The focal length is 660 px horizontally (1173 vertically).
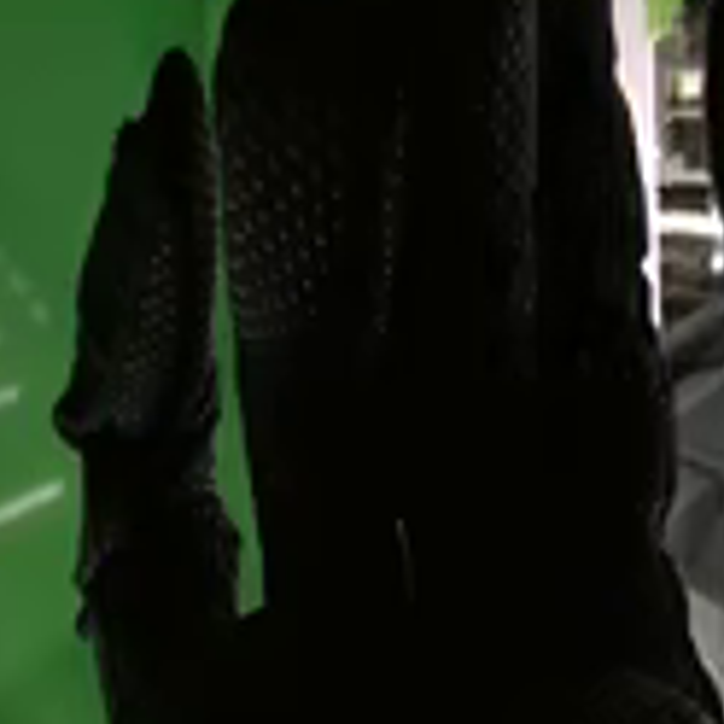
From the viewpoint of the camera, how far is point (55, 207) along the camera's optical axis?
1.180 metres

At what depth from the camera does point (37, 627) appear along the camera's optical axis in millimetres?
1234

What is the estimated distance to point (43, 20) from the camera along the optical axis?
114.3 cm

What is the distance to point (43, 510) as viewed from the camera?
4.000ft

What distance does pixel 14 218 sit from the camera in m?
1.149

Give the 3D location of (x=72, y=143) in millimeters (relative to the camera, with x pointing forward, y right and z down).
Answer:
(1186, -513, -221)

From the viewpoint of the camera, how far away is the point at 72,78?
1.176 m

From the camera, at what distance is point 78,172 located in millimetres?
1195

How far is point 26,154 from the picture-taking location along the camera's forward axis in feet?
3.770

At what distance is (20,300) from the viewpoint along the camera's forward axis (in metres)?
1.166
